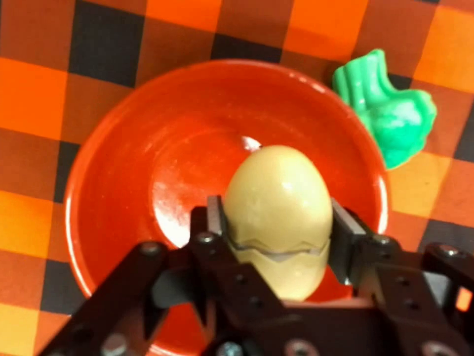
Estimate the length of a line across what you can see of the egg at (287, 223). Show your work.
Actual size ≈ 5.0 cm
Endpoints: (235, 173), (327, 260)
Size in the image = √((327 − 235)² + (260 − 173)²) = 127 px
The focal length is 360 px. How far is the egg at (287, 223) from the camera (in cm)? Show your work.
Distance from the camera = focal length × actual size ÷ size in the image = 360 × 5.0 ÷ 127 = 14.2 cm
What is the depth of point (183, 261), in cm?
12.1
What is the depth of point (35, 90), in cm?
21.9
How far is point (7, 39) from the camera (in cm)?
21.1
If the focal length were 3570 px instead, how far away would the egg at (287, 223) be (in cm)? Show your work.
Distance from the camera = focal length × actual size ÷ size in the image = 3570 × 5.0 ÷ 127 = 140.6 cm
